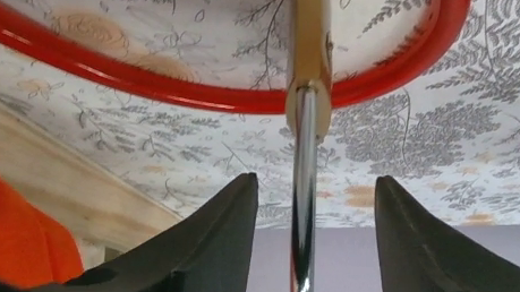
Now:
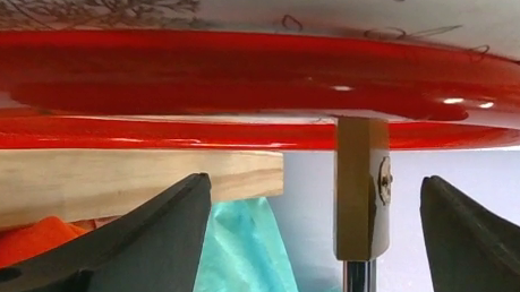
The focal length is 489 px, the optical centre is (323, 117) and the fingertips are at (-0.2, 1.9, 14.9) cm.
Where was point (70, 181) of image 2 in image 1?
out of view
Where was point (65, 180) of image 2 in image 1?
out of view
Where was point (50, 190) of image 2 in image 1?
out of view
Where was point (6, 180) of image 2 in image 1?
out of view
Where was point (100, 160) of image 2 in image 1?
[30, 149]
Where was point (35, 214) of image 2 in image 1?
out of view
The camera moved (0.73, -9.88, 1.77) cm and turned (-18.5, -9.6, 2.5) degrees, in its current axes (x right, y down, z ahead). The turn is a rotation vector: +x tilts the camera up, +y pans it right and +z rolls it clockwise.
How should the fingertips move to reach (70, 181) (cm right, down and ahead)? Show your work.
Same point in image 1: out of view, so can't triangulate
Depth by eye ≈ 27.2 cm
Right of the camera = (x - centre x) · depth / focal length = (70 - 323) · 27.2 / 489 = -14.1 cm
Down from the camera = (y - centre y) · depth / focal length = (181 - 117) · 27.2 / 489 = 3.6 cm
From the fingertips = (right, down, depth) - fingertips = (-14.1, 3.6, 27.2) - (-0.2, 1.9, 14.9) = (-13.9, 1.7, 12.3) cm
Between the fingers? no
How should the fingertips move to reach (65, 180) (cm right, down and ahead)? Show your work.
Same point in image 1: out of view, so can't triangulate
Depth by eye ≈ 26.8 cm
Right of the camera ≈ -14.3 cm
Down from the camera ≈ 3.5 cm
From the fingertips = (right, down, depth) - fingertips = (-14.3, 3.5, 26.8) - (-0.2, 1.9, 14.9) = (-14.1, 1.6, 11.9) cm
Between the fingers? no
